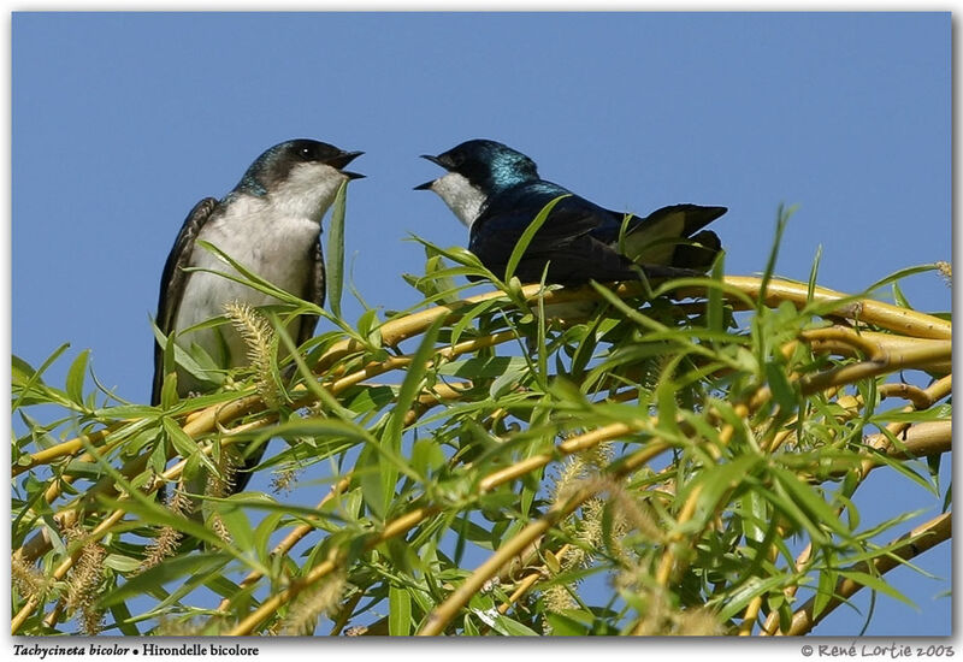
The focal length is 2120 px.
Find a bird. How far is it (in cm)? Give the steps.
Location: (259, 247)
Edges: (158, 403), (314, 141)
Size in pixels = √((314 − 158)² + (403 − 141)²) = 305 px
Actual size ≈ 9.6 cm
Distance from the camera = focal length × actual size ÷ size in pixels = 2120 × 9.6 ÷ 305 = 66.7 cm
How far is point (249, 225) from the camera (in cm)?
67.0
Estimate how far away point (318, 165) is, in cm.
70.2
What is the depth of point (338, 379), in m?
0.44
